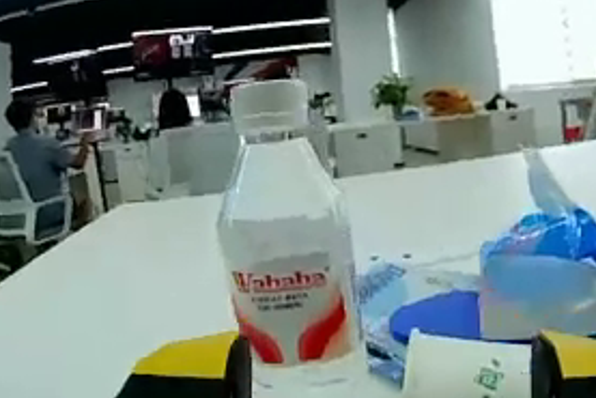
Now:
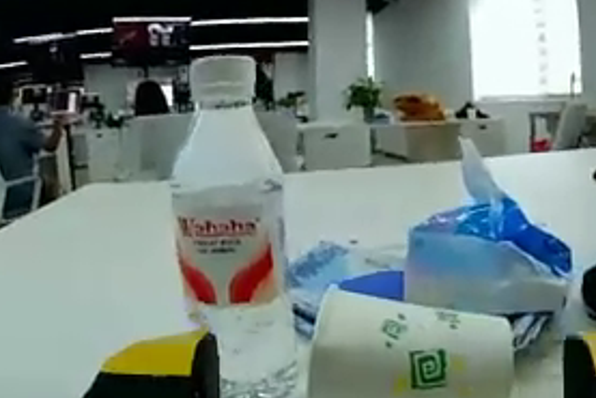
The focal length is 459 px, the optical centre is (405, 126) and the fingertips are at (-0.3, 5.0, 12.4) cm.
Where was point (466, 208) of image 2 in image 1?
[535, 222]
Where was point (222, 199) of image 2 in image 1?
[281, 244]
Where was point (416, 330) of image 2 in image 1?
[514, 377]
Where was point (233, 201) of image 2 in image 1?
[294, 247]
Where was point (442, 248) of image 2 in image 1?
[520, 271]
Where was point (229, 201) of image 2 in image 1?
[289, 248]
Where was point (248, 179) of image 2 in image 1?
[304, 211]
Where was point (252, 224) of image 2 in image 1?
[321, 275]
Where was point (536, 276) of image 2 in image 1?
out of view
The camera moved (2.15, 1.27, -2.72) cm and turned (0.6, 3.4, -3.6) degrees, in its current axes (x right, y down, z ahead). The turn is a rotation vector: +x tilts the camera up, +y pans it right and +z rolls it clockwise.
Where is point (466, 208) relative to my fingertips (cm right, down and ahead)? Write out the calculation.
In image 1: (535, 222)
Lens distortion: too large to triangulate
Depth by eye ≈ 29.0 cm
Right of the camera = (x − centre x) × depth ÷ focal length = (466 − 405) × 29.0 ÷ 459 = 3.9 cm
Down from the camera = (y − centre y) × depth ÷ focal length = (208 − 126) × 29.0 ÷ 459 = 5.2 cm
Offset = (right, down, depth) − fingertips = (3.9, 5.2, 29.0) − (-0.3, 5.0, 12.4) = (4.2, 0.2, 16.6) cm
Between the fingers? no
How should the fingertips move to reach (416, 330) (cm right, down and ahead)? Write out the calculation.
In image 1: (514, 377)
Lens distortion: too large to triangulate
Depth by eye ≈ 17.8 cm
Right of the camera ≈ 0.5 cm
Down from the camera ≈ 8.5 cm
Offset = (right, down, depth) − fingertips = (0.5, 8.5, 17.8) − (-0.3, 5.0, 12.4) = (0.8, 3.5, 5.4) cm
Between the fingers? no
